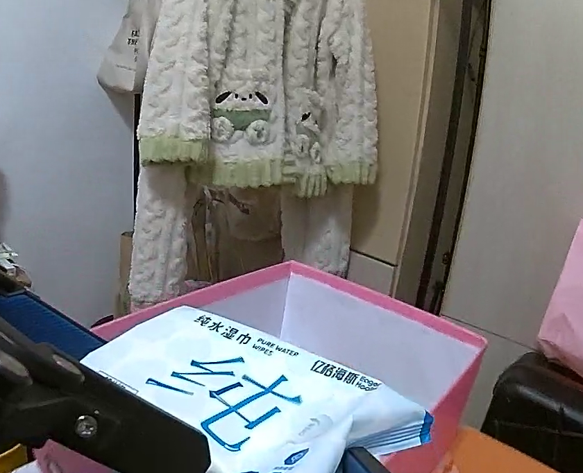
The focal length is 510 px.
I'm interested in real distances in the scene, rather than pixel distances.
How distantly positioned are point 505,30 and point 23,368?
1.088m

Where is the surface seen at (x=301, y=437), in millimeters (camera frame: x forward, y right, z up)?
(131, 3, -53)

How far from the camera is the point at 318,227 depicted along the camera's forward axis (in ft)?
4.243

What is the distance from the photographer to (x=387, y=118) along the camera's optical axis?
1239mm

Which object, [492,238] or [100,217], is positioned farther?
[100,217]

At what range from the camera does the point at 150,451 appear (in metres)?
0.107

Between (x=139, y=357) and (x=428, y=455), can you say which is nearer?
(x=139, y=357)

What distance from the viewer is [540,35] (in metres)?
0.900

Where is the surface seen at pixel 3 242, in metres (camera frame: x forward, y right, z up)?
(1.300, -0.803, 0.015)

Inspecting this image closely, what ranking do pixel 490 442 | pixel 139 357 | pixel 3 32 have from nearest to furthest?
pixel 139 357 < pixel 490 442 < pixel 3 32

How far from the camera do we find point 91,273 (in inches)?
60.52

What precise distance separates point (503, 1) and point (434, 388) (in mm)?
870

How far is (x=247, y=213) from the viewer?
4.820 ft

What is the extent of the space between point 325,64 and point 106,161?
74.6 centimetres

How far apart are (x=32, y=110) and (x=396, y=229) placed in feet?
3.336

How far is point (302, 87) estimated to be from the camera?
107.1 centimetres

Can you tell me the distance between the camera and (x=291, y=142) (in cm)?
107.3

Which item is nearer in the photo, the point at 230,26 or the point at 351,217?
the point at 230,26

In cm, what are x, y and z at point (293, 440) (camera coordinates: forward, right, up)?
(13.0, 0.1, -5.4)

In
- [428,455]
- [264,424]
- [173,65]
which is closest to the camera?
[264,424]

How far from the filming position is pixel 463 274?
107.1 cm

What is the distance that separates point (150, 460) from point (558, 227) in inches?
39.65

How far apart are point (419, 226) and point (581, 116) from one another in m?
0.521
